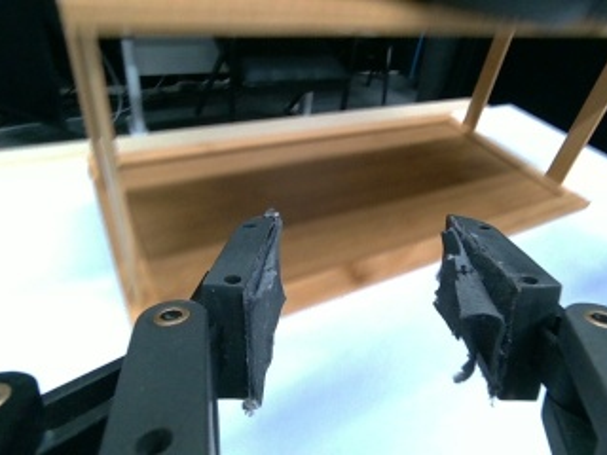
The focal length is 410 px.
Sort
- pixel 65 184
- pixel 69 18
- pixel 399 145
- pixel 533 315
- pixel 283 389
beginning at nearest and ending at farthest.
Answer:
1. pixel 533 315
2. pixel 69 18
3. pixel 283 389
4. pixel 65 184
5. pixel 399 145

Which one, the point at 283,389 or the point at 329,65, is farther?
the point at 329,65

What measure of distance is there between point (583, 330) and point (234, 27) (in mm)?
141

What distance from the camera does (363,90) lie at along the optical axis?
7.758ft

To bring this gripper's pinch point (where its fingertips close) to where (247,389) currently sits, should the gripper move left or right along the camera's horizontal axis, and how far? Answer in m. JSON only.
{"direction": "left", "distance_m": 0.027}

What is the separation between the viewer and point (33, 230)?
323mm

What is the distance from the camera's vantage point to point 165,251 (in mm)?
310

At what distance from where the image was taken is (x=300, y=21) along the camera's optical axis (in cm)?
15.5

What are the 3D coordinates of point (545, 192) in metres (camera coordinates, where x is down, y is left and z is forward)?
(-0.039, -0.270, 0.442)

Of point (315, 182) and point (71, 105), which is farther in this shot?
point (71, 105)

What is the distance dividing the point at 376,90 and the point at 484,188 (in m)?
2.114

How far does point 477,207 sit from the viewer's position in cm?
40.4

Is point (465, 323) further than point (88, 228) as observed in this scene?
No

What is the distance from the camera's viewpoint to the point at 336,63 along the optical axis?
4.636 feet

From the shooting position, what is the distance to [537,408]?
24.5cm

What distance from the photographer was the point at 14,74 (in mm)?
1369

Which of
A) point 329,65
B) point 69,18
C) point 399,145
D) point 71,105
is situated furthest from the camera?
point 71,105

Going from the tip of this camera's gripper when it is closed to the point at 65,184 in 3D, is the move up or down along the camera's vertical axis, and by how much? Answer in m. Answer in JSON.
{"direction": "up", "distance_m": 0.045}

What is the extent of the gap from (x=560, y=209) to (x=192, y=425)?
463 mm

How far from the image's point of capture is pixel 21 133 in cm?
161.3

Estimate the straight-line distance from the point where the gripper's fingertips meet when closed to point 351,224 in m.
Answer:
0.249

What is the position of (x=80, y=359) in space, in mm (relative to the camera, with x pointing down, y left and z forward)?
(76, 128, 245)

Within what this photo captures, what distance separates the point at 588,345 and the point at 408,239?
0.980 feet

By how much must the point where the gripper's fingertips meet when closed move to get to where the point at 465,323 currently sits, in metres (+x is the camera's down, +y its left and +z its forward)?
(0.011, -0.015, -0.034)

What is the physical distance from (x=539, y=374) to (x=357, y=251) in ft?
0.856

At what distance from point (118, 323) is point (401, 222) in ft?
0.783

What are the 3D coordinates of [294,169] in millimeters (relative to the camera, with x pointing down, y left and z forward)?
(-59, 8, 419)
